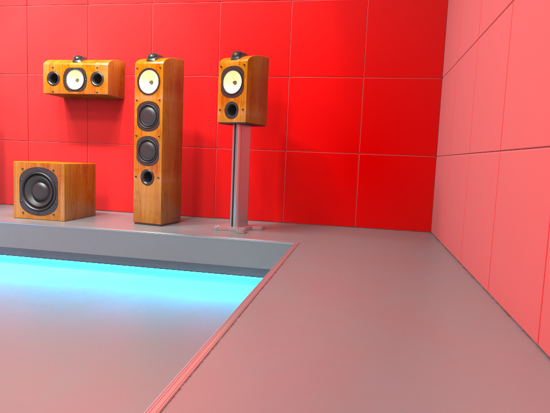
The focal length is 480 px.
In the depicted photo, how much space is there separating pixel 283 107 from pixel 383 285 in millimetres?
1836

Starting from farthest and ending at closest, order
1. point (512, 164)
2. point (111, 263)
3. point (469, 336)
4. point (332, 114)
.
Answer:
point (332, 114)
point (111, 263)
point (512, 164)
point (469, 336)

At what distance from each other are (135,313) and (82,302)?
31cm

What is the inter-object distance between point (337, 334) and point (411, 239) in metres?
1.73

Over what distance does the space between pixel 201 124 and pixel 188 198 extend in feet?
1.77

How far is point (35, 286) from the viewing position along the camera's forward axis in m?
2.41

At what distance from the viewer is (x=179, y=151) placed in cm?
306

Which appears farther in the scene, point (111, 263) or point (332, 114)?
point (332, 114)

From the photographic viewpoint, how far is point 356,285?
5.63ft

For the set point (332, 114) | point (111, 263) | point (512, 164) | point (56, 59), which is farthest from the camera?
point (56, 59)

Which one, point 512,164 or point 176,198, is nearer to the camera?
point 512,164

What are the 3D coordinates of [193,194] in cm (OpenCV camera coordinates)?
(-59, -8, 344)

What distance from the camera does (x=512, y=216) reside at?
146cm

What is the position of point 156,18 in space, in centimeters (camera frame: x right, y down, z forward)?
(-84, -133, 338)

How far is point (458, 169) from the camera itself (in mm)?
2356

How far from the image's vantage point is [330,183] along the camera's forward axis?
3.25m

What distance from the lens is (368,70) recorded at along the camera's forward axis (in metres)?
3.14

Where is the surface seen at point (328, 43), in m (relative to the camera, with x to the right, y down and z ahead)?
(0.36, -1.08, 3.17)

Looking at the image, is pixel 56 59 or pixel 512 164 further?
pixel 56 59

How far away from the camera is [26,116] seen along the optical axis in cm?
364

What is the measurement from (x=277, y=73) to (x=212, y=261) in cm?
141

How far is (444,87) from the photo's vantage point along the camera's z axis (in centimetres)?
295

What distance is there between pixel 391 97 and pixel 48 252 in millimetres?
2433
